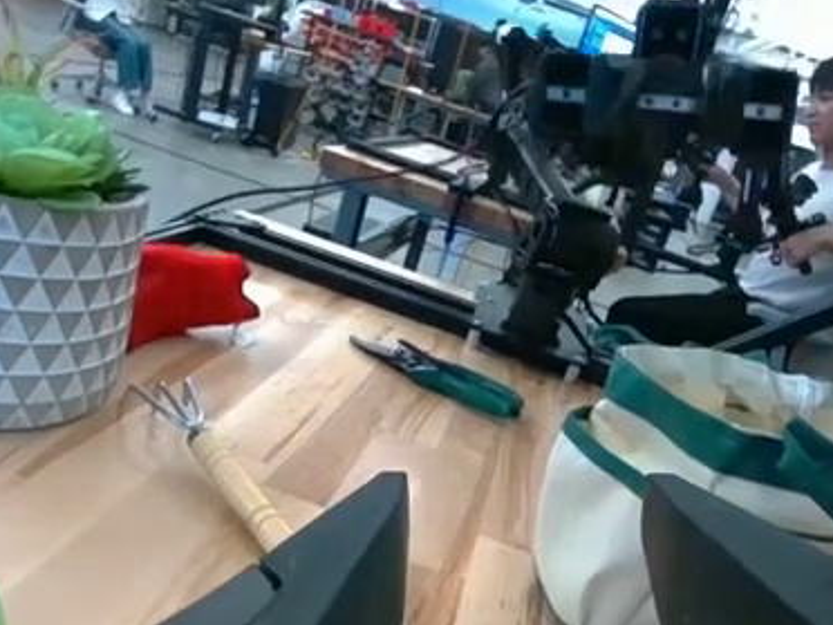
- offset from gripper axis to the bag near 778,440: right: 12.4 cm and down: 6.8 cm
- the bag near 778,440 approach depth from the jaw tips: 18.5 cm
